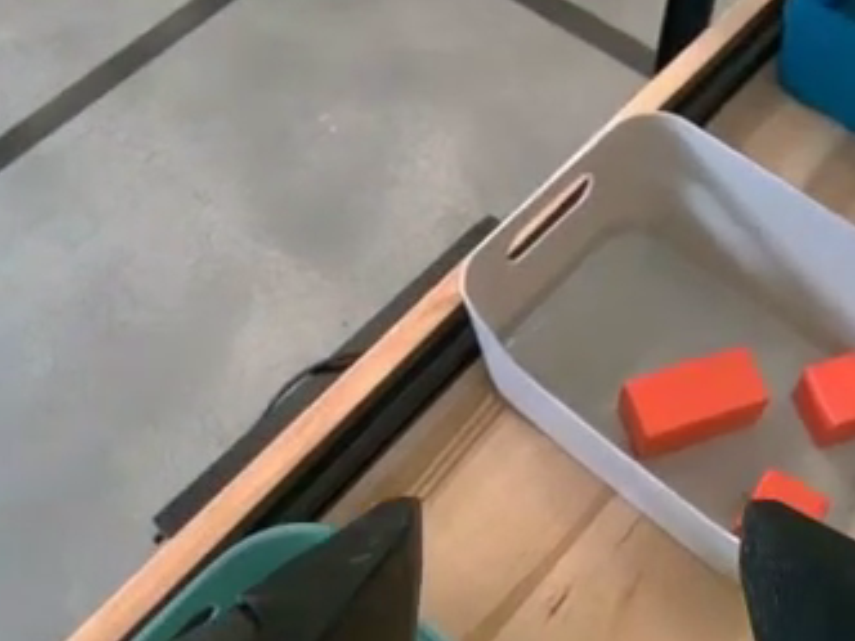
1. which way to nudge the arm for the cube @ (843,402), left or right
Right
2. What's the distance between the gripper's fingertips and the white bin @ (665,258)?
34.0 cm
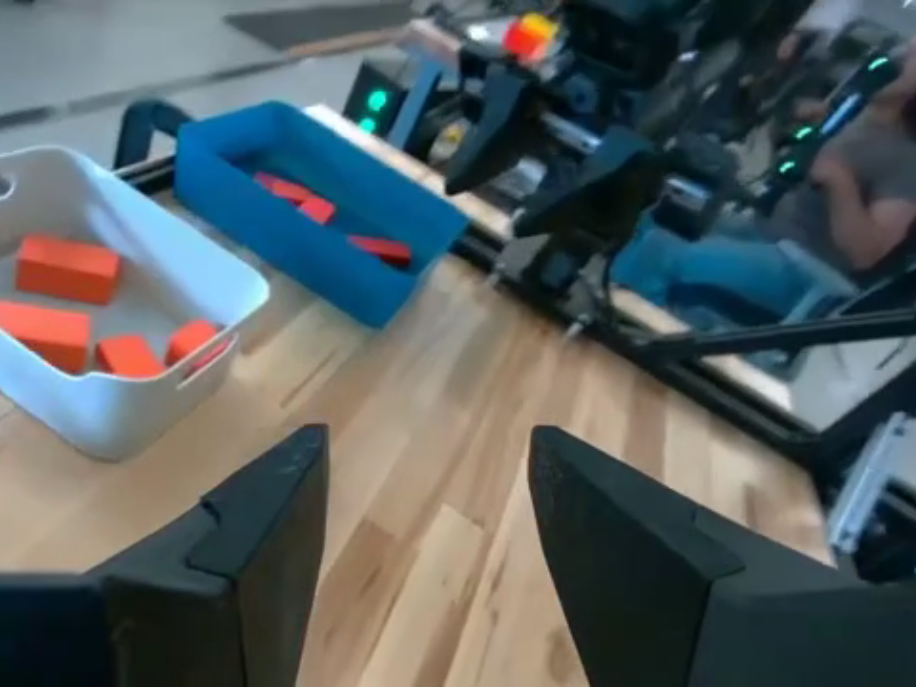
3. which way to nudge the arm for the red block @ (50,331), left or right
Left
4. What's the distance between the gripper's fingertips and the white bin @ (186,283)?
36.8 cm
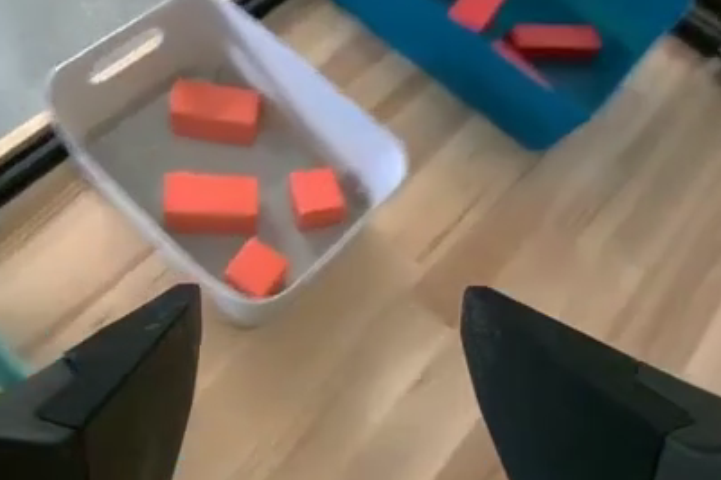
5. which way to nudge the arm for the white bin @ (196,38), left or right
Left
